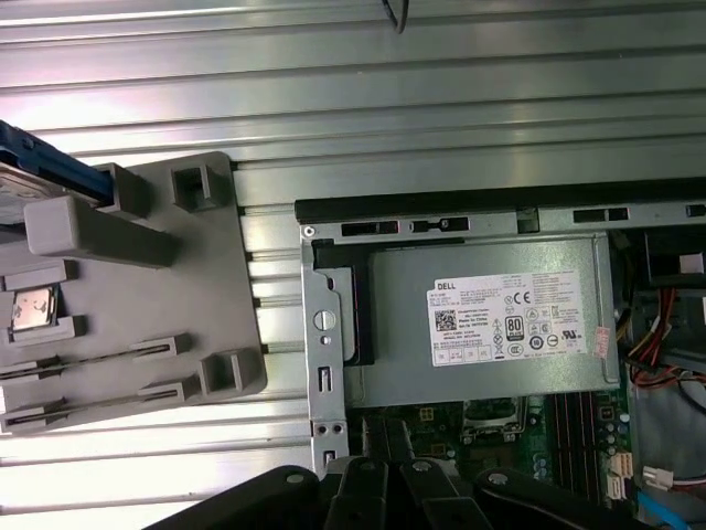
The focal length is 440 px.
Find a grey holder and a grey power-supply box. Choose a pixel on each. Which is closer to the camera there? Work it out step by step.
Grey holder: pixel (132, 299), depth: about 36.5 cm
Grey power-supply box: pixel (484, 320), depth: about 21.6 cm
Comparison: 21.6 < 36.5
Answer: grey power-supply box
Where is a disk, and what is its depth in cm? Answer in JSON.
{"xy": [20, 186], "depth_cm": 26.4}
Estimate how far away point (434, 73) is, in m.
0.383
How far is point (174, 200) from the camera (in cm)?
33.1
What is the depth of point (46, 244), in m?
0.228
